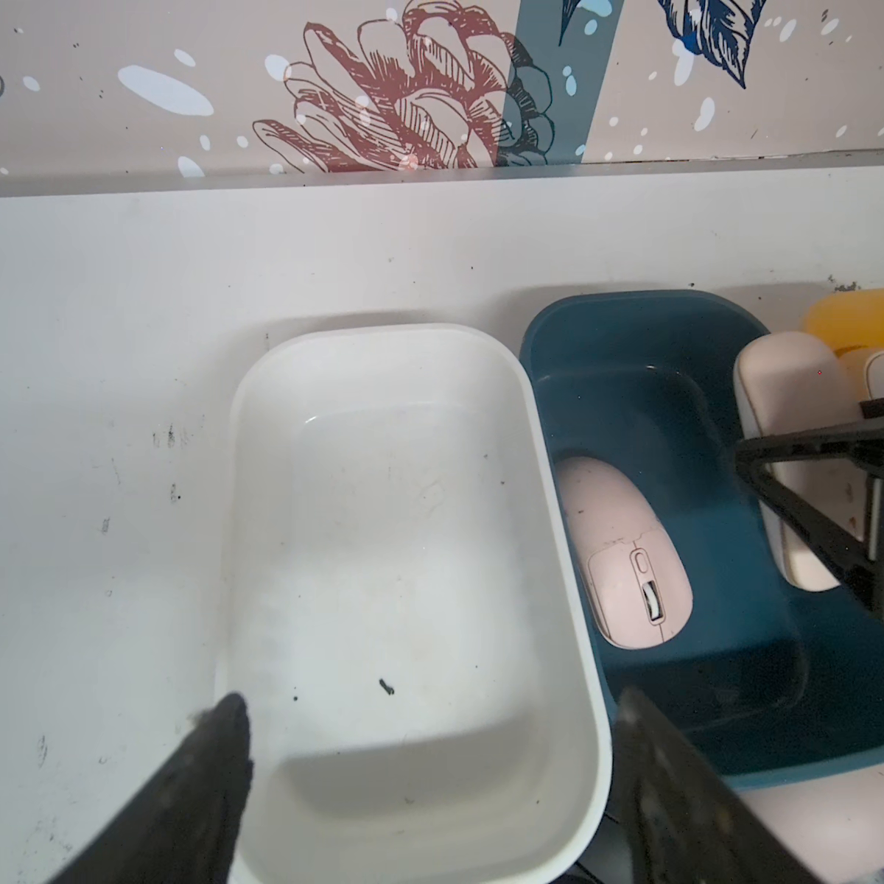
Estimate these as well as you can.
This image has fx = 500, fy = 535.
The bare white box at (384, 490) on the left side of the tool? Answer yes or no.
Yes
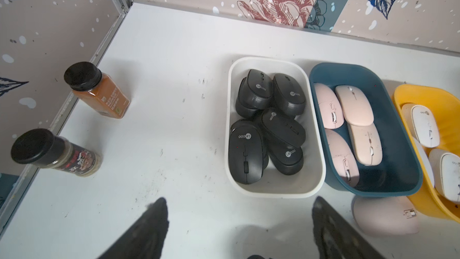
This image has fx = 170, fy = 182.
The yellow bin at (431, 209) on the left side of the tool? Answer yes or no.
No
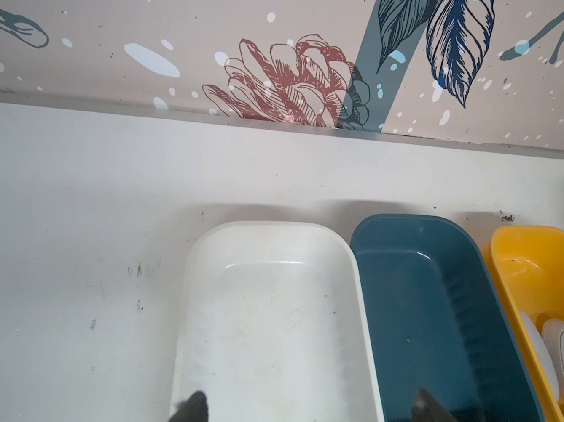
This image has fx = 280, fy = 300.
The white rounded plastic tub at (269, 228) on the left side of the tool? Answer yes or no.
Yes
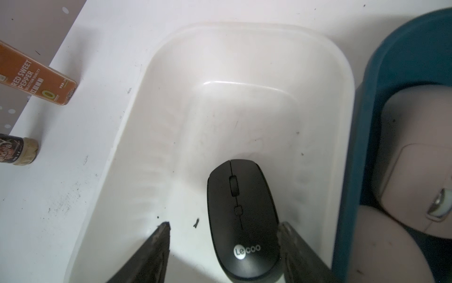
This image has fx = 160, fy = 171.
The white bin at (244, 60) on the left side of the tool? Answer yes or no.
No
